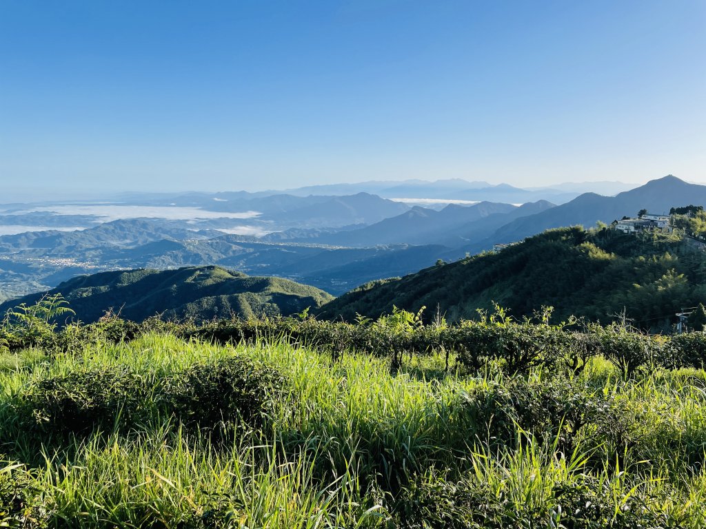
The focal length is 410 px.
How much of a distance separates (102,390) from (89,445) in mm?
812

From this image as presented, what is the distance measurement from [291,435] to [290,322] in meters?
5.43

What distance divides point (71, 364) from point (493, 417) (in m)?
5.33

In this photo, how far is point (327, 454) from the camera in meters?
3.47

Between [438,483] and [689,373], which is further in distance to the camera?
[689,373]

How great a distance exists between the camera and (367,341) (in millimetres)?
8016

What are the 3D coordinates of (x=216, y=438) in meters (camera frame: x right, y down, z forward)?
(-1.35, 1.71, 4.00)

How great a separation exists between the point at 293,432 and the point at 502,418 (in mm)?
1923

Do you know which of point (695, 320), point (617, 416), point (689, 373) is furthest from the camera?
point (695, 320)

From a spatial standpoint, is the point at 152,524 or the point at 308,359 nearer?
the point at 152,524

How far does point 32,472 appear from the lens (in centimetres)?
324

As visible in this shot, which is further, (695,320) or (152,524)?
(695,320)

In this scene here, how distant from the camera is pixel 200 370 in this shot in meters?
4.32

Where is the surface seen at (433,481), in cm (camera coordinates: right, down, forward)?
(56, 151, 282)

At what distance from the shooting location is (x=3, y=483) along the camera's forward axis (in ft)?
7.72

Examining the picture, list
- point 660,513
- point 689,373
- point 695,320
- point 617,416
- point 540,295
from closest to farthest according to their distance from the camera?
1. point 660,513
2. point 617,416
3. point 689,373
4. point 695,320
5. point 540,295

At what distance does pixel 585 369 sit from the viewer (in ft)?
23.2

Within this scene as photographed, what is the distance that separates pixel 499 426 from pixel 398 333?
15.4 ft

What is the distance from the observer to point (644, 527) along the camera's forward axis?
7.13 ft

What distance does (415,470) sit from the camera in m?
3.38

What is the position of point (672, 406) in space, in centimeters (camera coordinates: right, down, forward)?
(344, 153, 438)

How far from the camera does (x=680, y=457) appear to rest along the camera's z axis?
3754 mm

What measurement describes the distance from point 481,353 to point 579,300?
37.8 metres
